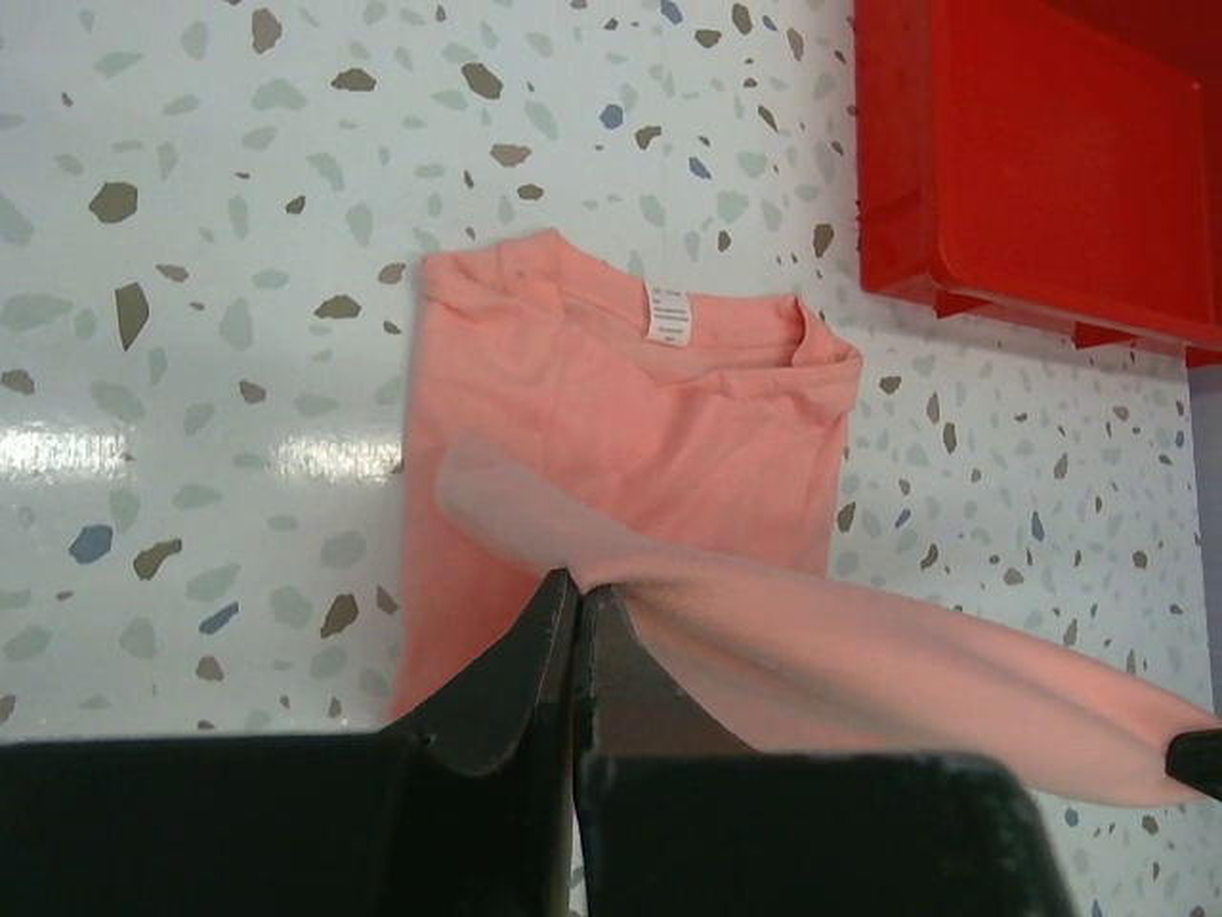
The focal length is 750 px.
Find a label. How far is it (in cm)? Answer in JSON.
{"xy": [669, 304], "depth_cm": 39.6}
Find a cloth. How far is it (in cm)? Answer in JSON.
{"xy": [1058, 730], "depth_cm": 22.0}
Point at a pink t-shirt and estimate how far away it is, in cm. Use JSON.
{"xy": [707, 444], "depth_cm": 40.1}
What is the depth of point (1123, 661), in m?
0.552
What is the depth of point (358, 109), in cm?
33.8
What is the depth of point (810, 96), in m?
0.459
